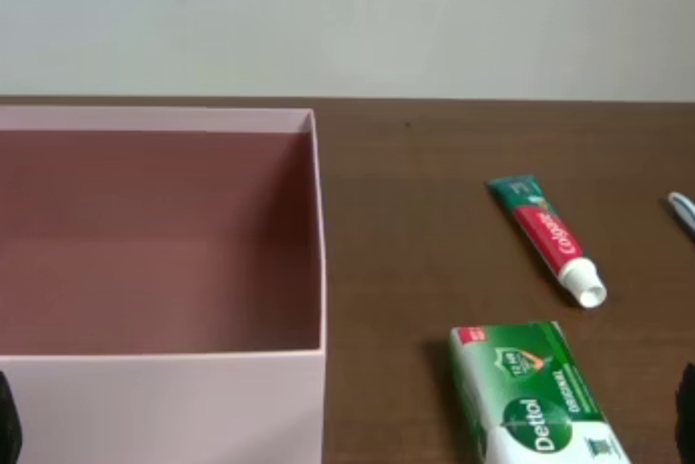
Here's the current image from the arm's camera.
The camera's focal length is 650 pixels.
Q: What distance is the soap box at (557,462) from the robot's fingertips? Report lengths in mm. Tell me briefly.
A: The fingertips are 197 millimeters from the soap box at (557,462).
Q: What distance is the toothpaste tube at (517,189) from the robot's fingertips? Report lengths in mm. Tell me briefly.
A: The fingertips are 393 millimeters from the toothpaste tube at (517,189).
